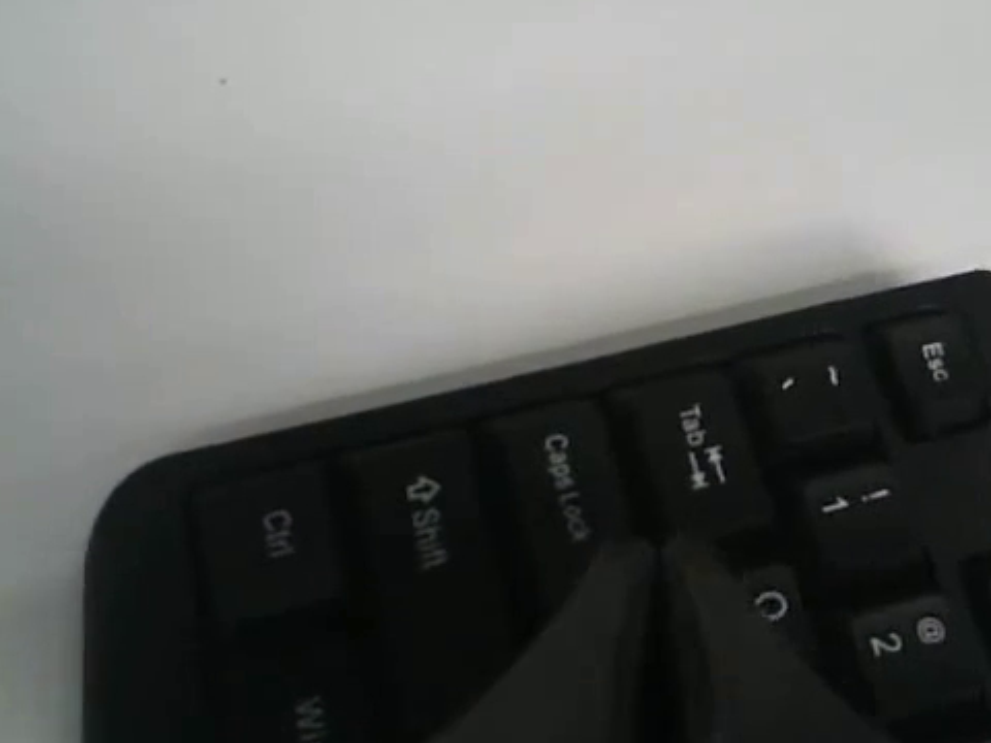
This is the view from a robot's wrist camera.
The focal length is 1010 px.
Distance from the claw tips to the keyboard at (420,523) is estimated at 3.7 centimetres.
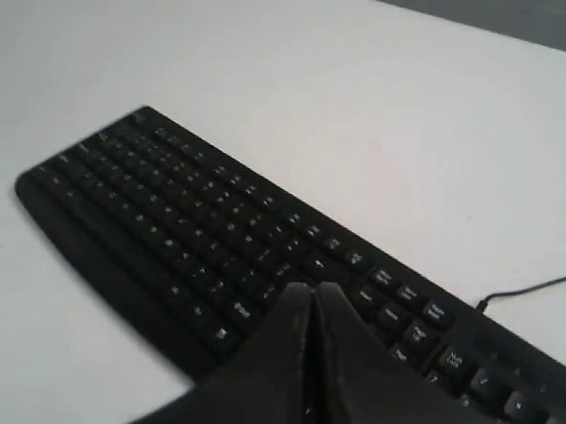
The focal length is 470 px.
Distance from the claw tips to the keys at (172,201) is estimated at 26.9 centimetres.
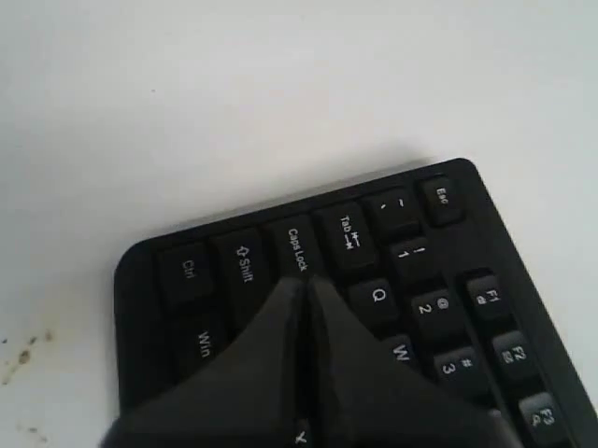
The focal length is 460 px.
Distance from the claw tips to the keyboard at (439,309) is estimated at 5.7 centimetres.
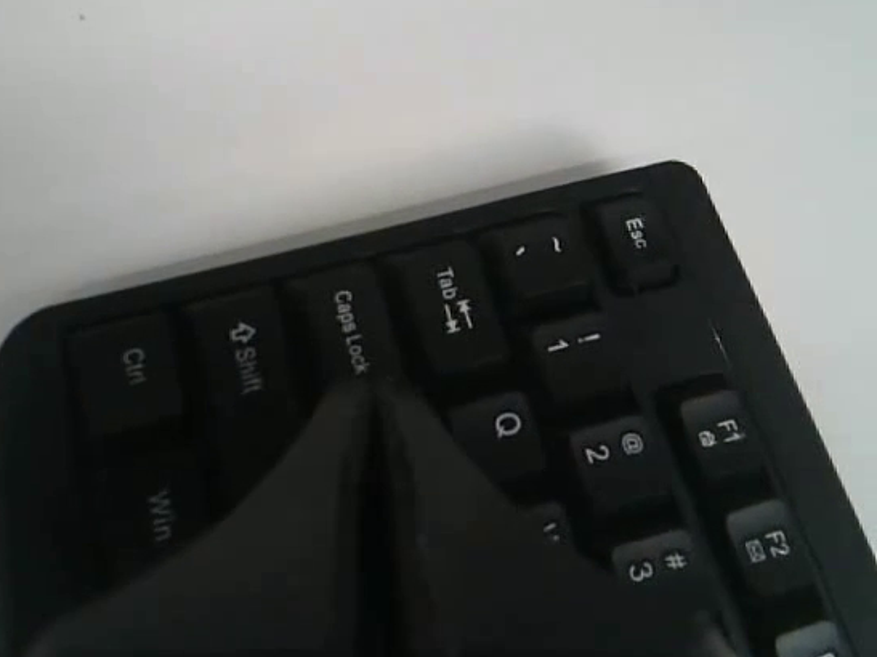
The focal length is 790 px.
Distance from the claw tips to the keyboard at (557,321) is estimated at 4.6 centimetres.
